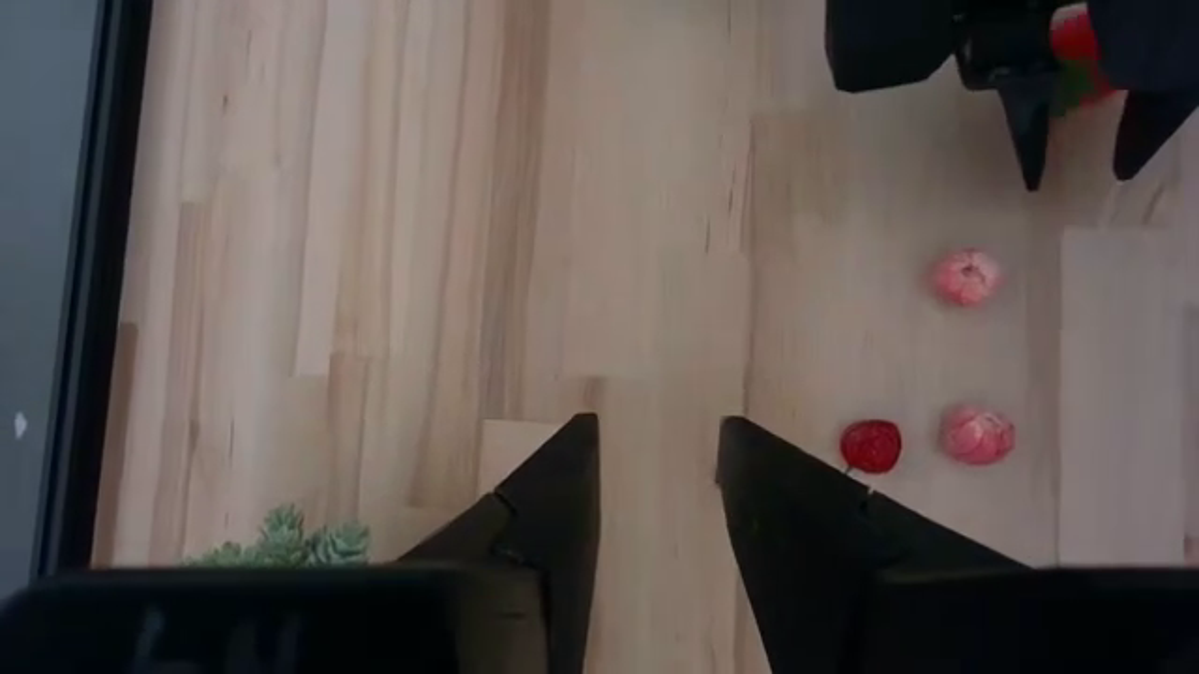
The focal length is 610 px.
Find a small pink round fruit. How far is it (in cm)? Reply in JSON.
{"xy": [976, 429], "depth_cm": 25.8}
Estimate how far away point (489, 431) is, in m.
0.323
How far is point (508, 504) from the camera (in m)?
0.071
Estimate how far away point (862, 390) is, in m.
0.287
